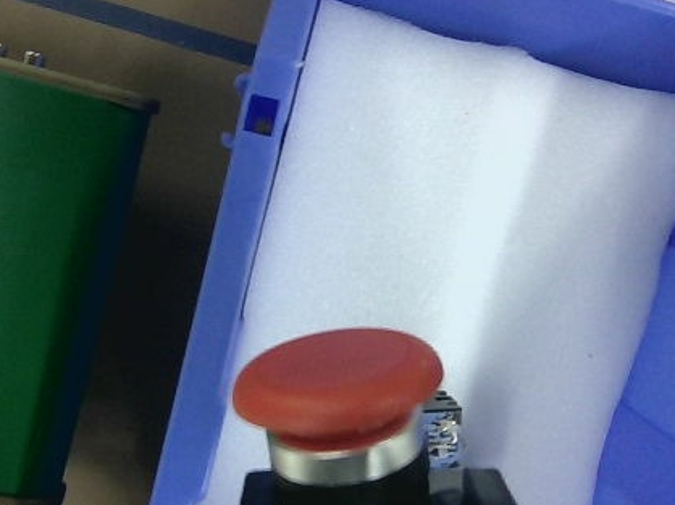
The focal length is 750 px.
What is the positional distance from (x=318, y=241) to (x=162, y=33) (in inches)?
4.57

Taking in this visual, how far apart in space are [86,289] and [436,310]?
146 mm

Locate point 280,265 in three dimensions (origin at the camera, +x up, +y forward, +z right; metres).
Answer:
(-0.005, 0.317, -0.024)

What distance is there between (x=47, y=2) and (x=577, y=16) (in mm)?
222

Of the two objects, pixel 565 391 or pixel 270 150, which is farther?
pixel 565 391

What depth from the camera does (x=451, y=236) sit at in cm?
32.3

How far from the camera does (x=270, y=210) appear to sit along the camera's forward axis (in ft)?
1.029

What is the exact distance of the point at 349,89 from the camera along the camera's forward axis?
12.19 inches

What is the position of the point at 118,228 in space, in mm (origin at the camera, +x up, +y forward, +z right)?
(9, 275, -81)

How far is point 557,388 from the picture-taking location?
0.335m

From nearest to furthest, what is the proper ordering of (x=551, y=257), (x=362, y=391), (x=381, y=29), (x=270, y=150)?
1. (x=362, y=391)
2. (x=270, y=150)
3. (x=381, y=29)
4. (x=551, y=257)

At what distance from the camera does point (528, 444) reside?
1.105 ft

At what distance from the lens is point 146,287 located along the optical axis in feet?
1.122

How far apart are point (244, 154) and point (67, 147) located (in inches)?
3.67

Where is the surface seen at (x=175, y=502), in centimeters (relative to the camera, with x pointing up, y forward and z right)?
(-7.1, 21.3, -4.6)

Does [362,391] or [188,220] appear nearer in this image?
[362,391]

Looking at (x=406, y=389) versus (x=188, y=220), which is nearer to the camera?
(x=406, y=389)

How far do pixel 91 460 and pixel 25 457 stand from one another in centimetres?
7.8

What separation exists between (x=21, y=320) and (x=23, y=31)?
0.135m

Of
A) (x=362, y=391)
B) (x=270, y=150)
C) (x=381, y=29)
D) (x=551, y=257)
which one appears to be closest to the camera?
(x=362, y=391)

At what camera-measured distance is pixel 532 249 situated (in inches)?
12.87

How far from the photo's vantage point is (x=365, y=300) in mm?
323

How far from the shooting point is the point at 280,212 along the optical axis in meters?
0.314
